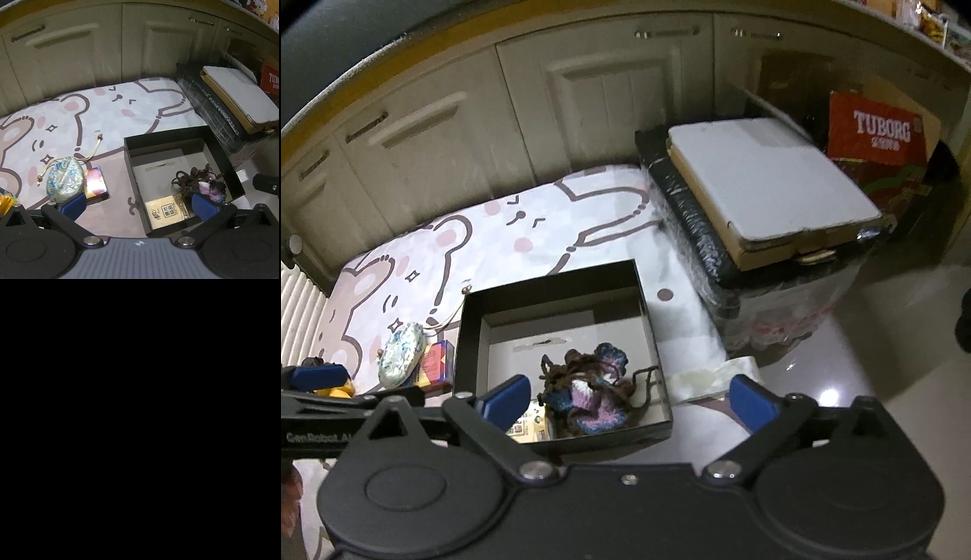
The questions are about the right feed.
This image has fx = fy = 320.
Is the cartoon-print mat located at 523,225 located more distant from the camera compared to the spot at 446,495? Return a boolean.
True
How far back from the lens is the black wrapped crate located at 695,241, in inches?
13.8 inches.
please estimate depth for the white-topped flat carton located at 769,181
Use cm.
31.9 centimetres.
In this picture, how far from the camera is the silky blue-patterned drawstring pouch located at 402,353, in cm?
32.5 centimetres.
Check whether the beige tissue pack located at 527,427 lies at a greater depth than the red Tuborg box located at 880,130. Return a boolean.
False
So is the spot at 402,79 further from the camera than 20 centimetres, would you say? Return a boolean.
True
